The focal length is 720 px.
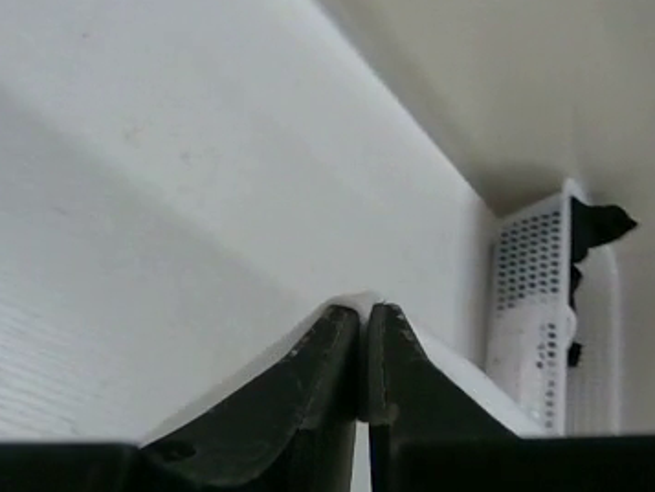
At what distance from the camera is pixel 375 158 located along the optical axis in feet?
2.14

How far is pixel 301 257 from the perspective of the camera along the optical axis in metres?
0.54

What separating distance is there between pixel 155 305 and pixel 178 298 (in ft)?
0.07

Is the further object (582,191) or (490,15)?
(582,191)

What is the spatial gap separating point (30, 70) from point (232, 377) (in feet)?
0.66

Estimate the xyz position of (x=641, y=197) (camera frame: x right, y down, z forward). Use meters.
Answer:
(0.380, -0.059, 0.838)

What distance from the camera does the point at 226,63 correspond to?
0.50 meters

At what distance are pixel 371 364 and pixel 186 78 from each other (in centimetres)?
38.6

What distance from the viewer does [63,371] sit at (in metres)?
0.37

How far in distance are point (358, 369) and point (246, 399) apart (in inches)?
1.63

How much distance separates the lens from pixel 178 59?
0.46 m

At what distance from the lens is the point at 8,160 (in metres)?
0.36

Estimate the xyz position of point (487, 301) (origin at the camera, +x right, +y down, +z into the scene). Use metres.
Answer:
(0.188, 0.066, 0.829)

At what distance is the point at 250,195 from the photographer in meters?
0.50

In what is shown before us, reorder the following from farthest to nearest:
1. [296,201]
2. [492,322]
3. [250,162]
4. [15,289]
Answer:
[492,322], [296,201], [250,162], [15,289]

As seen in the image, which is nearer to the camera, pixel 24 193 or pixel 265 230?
pixel 24 193

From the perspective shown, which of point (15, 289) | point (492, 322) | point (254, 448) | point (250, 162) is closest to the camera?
point (254, 448)

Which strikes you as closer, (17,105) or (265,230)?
(17,105)

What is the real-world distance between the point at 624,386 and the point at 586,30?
0.52 metres

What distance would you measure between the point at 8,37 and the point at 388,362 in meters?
0.33

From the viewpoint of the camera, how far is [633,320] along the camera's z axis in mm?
952

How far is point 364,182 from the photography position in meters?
0.63

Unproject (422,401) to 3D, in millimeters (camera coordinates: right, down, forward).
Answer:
(12, 20, 91)
